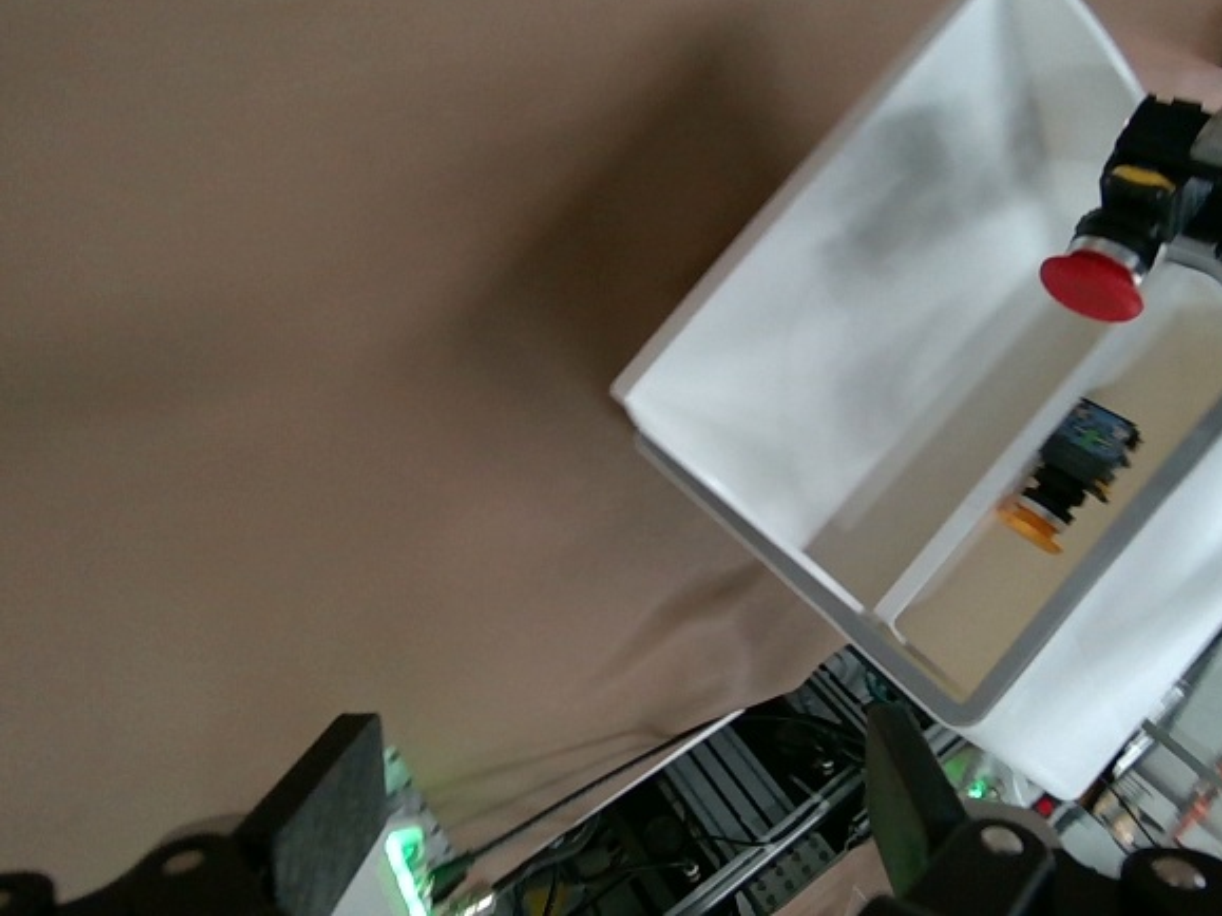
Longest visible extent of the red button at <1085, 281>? 44 millimetres
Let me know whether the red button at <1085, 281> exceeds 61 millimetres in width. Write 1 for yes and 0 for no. 0
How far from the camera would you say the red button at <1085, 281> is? 346 millimetres
